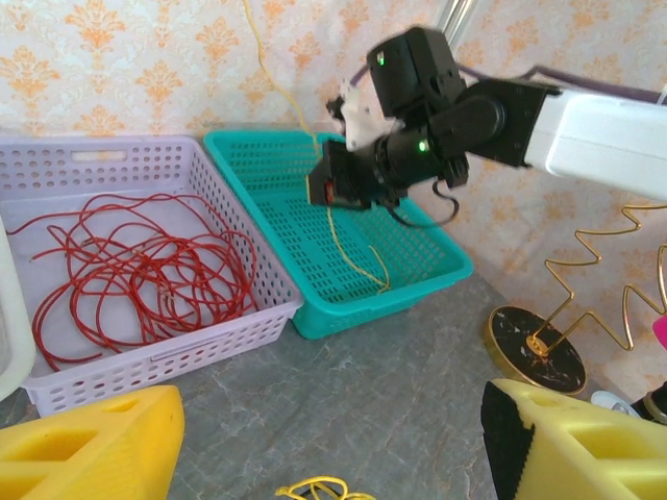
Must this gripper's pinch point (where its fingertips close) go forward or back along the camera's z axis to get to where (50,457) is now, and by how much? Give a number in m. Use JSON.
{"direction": "back", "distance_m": 0.022}

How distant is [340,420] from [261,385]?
9.2 centimetres

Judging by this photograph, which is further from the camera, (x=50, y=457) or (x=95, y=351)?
(x=95, y=351)

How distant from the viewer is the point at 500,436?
84 millimetres

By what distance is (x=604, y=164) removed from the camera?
0.27 m

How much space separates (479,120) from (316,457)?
33.7 cm

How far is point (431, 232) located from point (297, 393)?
29.2 centimetres

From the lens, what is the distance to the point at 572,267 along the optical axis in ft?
2.17

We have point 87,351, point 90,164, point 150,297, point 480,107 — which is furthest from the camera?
point 90,164

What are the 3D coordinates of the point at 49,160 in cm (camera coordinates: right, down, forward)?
(-34.7, -11.2, 50.4)

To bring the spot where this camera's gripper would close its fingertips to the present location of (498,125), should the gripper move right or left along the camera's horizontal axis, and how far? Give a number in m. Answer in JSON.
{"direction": "right", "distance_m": 0.121}

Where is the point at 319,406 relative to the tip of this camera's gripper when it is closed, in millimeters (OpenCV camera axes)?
(-11, 133, 345)

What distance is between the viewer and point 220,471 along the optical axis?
362 millimetres

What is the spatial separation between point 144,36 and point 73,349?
36.4 cm

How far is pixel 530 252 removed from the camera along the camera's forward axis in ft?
2.34

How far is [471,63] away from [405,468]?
663 millimetres

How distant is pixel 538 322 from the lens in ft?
2.11

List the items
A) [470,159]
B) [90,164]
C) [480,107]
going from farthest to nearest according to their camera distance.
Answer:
[470,159] > [90,164] > [480,107]

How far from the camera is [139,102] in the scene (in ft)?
1.75

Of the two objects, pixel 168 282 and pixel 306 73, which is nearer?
pixel 168 282

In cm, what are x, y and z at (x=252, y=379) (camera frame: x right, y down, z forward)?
(-8.1, 13.8, 43.8)

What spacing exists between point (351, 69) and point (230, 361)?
1.709 ft

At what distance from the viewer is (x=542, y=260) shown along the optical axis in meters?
0.70

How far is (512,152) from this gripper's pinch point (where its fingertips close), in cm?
26.7

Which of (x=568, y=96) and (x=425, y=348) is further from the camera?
(x=425, y=348)

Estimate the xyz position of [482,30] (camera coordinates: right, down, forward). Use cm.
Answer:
(26.5, -38.0, 70.0)

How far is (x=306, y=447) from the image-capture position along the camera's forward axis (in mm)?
403
